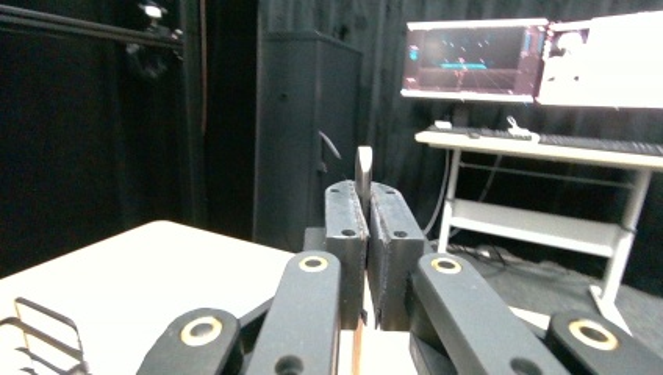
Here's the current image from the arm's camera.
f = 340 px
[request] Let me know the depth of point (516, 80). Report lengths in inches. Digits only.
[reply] 59.9
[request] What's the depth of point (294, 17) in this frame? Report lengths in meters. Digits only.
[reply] 2.145
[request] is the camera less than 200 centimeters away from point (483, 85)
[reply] Yes.
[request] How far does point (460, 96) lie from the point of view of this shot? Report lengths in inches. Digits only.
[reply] 64.2
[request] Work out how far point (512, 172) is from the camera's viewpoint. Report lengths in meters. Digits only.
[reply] 1.740
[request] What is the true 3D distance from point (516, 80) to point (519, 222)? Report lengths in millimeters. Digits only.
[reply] 656
